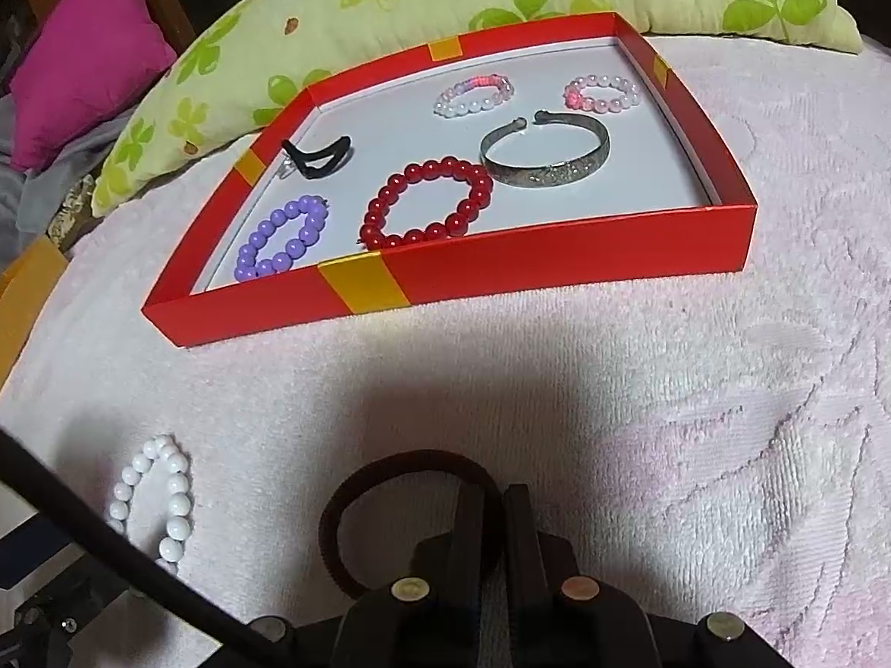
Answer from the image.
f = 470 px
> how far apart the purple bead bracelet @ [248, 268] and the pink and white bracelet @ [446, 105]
15.8 cm
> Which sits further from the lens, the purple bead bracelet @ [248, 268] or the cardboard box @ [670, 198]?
the purple bead bracelet
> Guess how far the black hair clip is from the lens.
24.5 cm
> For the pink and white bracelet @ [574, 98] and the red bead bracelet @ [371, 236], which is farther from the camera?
the pink and white bracelet
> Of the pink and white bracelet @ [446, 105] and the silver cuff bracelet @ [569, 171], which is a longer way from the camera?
the pink and white bracelet
